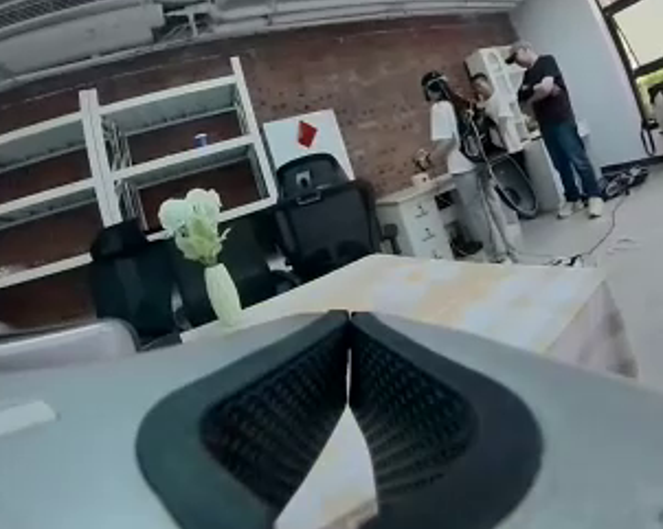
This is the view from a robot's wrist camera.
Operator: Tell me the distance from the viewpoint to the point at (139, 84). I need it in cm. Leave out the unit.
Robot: 221.4
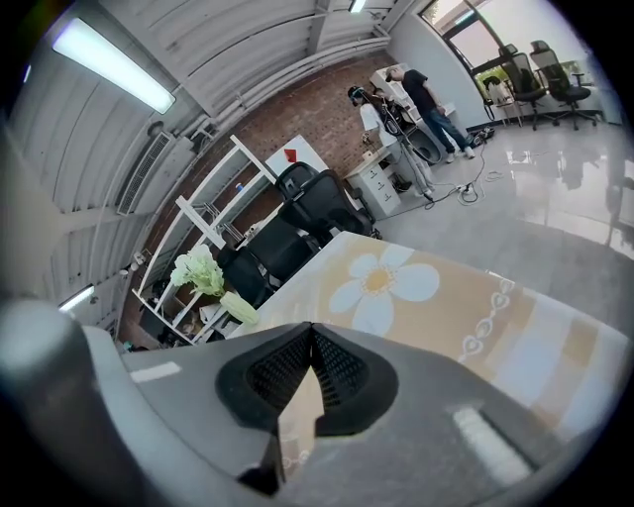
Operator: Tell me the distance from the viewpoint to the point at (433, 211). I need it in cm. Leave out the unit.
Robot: 133.1
